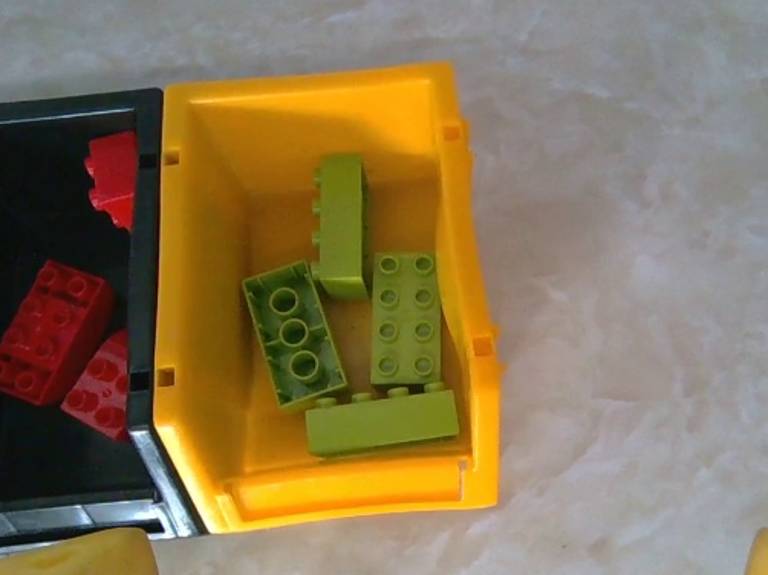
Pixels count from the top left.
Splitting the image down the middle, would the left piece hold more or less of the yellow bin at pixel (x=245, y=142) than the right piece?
more
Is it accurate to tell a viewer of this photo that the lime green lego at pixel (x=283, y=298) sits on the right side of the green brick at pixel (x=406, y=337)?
no
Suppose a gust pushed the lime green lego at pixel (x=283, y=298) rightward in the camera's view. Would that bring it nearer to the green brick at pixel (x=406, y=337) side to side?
yes
